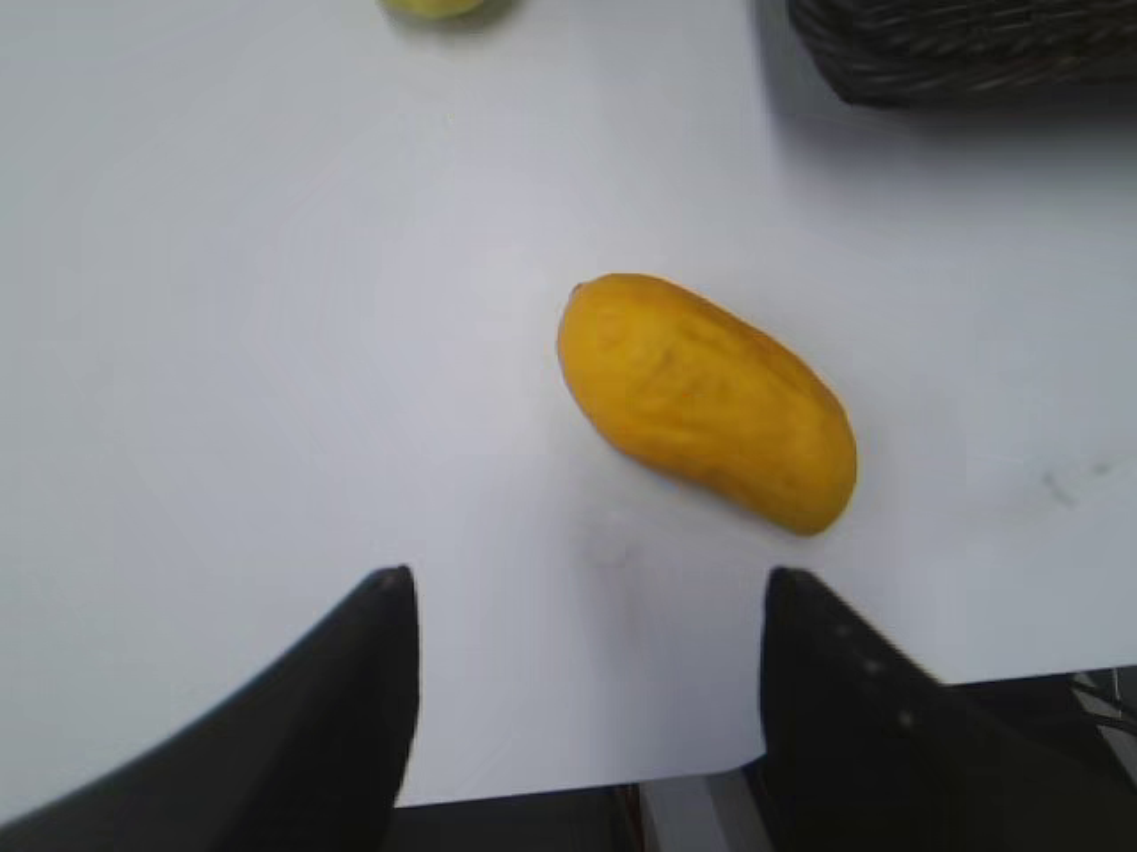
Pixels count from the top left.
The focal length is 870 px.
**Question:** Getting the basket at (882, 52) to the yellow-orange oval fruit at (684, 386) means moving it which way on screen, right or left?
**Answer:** left

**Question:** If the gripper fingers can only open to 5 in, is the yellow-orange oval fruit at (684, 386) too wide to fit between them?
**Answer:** No

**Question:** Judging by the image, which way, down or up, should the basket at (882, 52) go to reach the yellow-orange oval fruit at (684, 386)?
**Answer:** down

